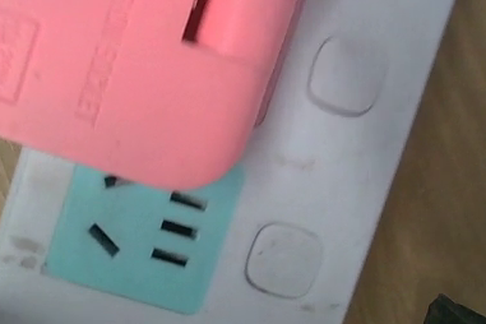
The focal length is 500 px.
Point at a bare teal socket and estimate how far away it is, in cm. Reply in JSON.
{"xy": [147, 236], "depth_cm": 10.3}
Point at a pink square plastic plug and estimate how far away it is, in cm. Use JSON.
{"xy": [128, 8], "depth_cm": 8.2}
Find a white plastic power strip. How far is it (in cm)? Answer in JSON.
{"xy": [376, 111], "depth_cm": 10.7}
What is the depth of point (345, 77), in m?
0.105
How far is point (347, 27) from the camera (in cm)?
10.4
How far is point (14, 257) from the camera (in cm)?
10.1
